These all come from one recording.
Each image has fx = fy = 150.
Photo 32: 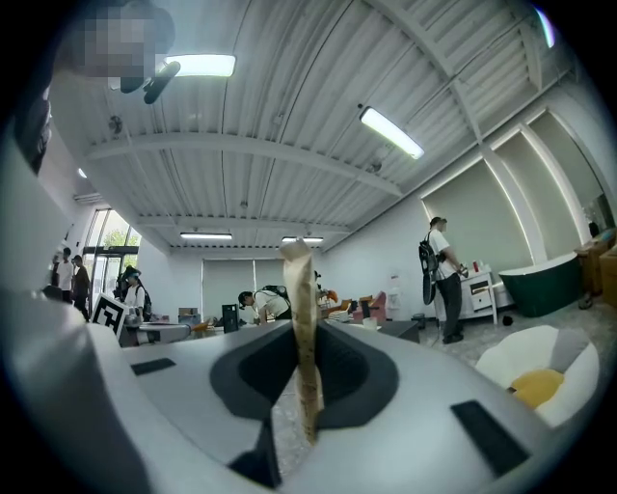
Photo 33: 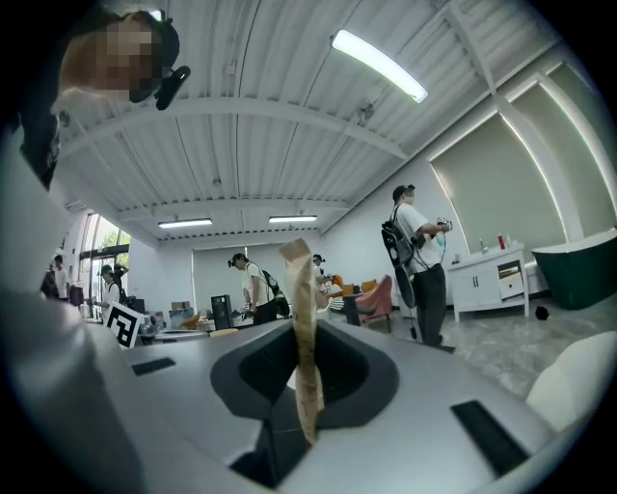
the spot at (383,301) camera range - 2.1 meters
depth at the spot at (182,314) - 2.9 meters
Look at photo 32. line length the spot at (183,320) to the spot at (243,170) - 4.1 meters
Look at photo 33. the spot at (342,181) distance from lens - 3.0 meters
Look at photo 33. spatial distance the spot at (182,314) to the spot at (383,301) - 4.6 meters
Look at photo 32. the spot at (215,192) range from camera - 2.3 meters
